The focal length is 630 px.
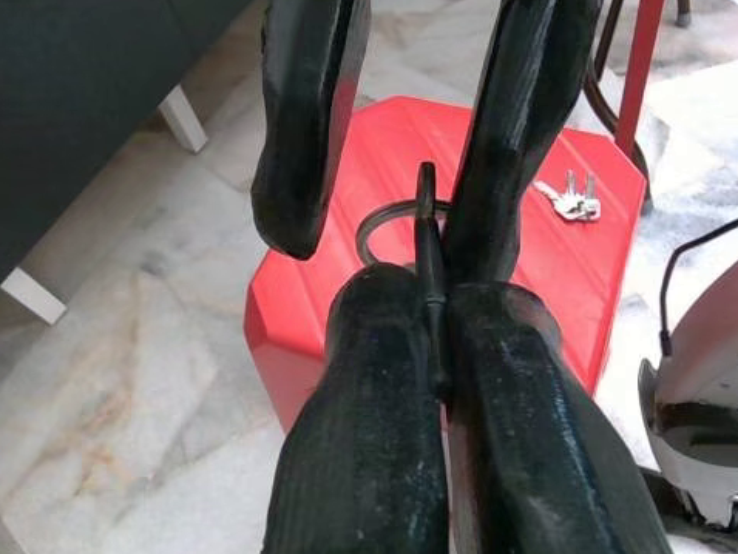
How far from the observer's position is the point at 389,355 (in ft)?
0.239

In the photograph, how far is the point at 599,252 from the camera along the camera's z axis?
17.19 inches

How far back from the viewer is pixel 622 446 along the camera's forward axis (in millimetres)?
64

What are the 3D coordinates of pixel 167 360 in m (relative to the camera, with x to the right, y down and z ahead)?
(-0.303, 0.125, 0.954)

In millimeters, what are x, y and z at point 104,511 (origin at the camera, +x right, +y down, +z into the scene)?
(-357, 317, 856)

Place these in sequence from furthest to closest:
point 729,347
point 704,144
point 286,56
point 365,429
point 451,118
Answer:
1. point 704,144
2. point 451,118
3. point 729,347
4. point 286,56
5. point 365,429

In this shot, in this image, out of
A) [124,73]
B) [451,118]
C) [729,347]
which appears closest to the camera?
[729,347]

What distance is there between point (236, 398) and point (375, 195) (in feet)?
1.674

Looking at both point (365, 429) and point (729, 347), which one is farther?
point (729, 347)

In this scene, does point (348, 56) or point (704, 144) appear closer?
point (348, 56)

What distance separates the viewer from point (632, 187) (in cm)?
46.3

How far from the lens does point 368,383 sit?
0.068 meters

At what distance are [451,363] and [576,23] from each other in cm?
5.9

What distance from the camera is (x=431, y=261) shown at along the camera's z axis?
0.105 metres

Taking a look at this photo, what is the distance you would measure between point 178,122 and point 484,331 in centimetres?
110.6

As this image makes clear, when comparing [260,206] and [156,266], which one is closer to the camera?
[260,206]

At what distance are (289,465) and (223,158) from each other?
3.722ft

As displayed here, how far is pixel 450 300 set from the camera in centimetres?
9.3

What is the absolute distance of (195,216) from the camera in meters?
1.082

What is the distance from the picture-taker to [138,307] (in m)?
1.007

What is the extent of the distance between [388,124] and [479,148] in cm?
45.1

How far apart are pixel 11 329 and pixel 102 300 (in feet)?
0.504

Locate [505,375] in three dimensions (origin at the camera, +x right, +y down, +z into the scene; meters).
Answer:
(0.015, 0.011, 0.068)
